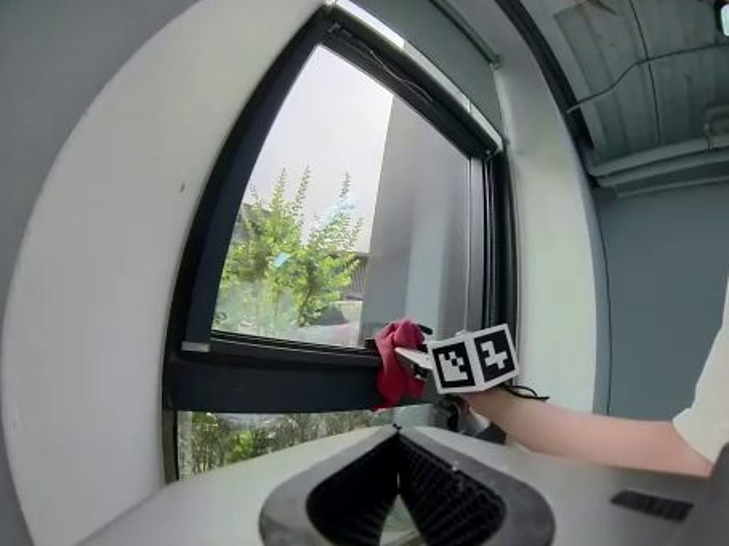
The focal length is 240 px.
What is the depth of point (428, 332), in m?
0.530
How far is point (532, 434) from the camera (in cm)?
23.2
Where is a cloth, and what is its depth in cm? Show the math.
Position in the image: (394, 359)
Opposite edges: (398, 321), (398, 402)
Size in the image = 402 - 321 = 81 px
True size ≈ 14.6 cm
Distance from the camera = focal length · true size / size in the image = 240 · 14.6 / 81 = 43.3 cm
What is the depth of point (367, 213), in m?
0.542
